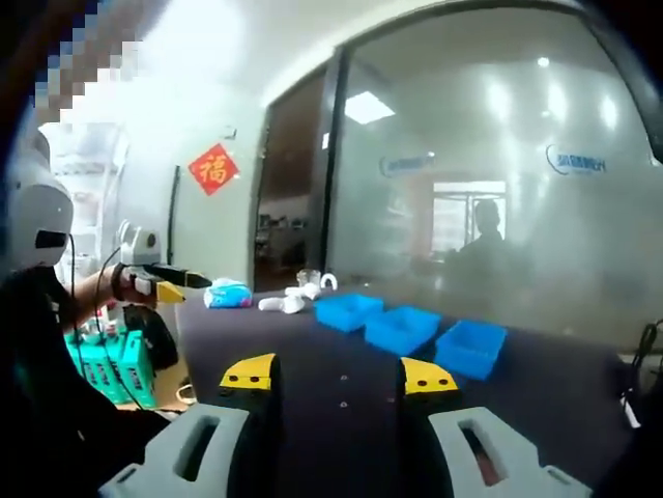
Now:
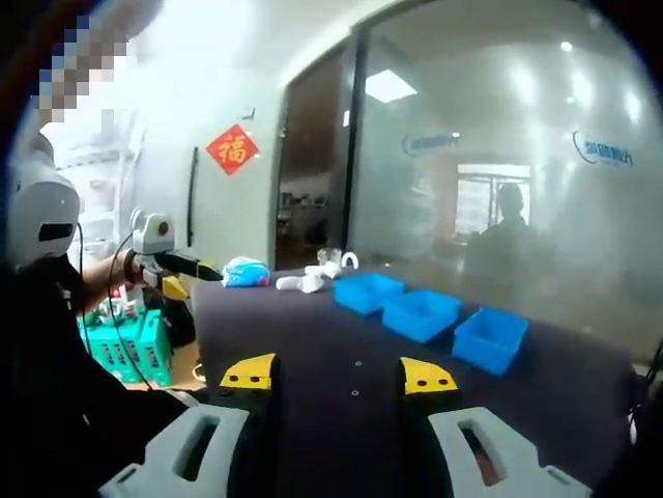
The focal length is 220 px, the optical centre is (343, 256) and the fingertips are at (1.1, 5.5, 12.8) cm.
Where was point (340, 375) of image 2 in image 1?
[326, 389]
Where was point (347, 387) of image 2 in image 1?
[335, 399]
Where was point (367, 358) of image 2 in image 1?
[352, 372]
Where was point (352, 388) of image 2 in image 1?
[341, 400]
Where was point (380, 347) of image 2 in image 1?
[364, 361]
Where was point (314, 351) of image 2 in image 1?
[300, 367]
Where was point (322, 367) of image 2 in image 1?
[309, 382]
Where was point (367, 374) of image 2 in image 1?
[353, 387]
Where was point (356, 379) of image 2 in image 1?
[344, 391]
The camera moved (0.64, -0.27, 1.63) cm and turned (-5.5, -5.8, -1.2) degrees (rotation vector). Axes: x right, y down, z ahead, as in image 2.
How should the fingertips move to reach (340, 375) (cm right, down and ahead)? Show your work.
Same point in image 1: (326, 389)
Lens distortion: too large to triangulate
Estimated depth: about 27.9 cm
Right of the camera: about -0.4 cm
Down from the camera: about 16.8 cm
From the fingertips = (right, down, depth) - fingertips = (-0.4, 16.8, 27.9) - (1.1, 5.5, 12.8) = (-1.5, 11.3, 15.1) cm
Between the fingers? no
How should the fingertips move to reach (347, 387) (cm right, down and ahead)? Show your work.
Same point in image 1: (335, 399)
Lens distortion: too large to triangulate
Estimated depth: about 25.4 cm
Right of the camera: about 0.5 cm
Down from the camera: about 17.4 cm
From the fingertips = (right, down, depth) - fingertips = (0.5, 17.4, 25.4) - (1.1, 5.5, 12.8) = (-0.6, 11.9, 12.6) cm
Between the fingers? no
